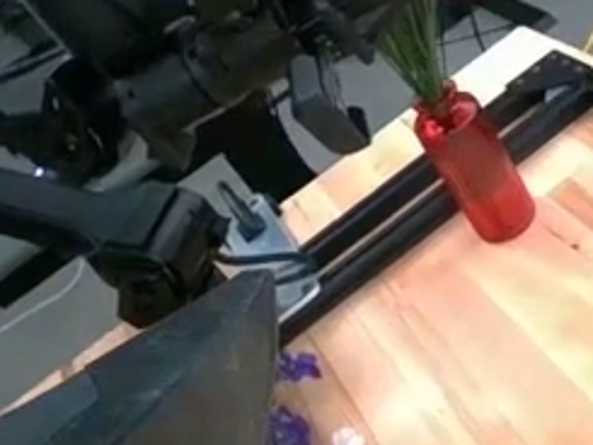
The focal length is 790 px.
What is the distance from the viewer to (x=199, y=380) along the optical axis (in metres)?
0.078

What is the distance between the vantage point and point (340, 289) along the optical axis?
64.8 cm

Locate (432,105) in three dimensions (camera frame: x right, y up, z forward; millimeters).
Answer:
(91, 78, 511)

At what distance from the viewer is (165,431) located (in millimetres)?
72

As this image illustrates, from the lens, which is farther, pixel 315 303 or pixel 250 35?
pixel 315 303

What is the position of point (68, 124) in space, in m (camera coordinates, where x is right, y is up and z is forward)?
(-0.132, 0.059, 0.489)

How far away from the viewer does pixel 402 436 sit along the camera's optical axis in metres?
0.521

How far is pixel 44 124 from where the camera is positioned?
0.498 metres

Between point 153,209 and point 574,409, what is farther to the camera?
point 153,209

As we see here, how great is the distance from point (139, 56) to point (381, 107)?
192.6cm

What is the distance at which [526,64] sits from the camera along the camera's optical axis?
74.0cm

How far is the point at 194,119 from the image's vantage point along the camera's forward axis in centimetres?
47.6

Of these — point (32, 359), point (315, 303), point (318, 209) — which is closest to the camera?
point (315, 303)

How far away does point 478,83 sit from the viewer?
30.02 inches

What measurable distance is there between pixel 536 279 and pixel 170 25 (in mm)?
301

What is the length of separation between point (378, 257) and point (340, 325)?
0.209ft

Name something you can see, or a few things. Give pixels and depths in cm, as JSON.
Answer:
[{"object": "red vase", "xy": [480, 172], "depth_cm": 52.8}]
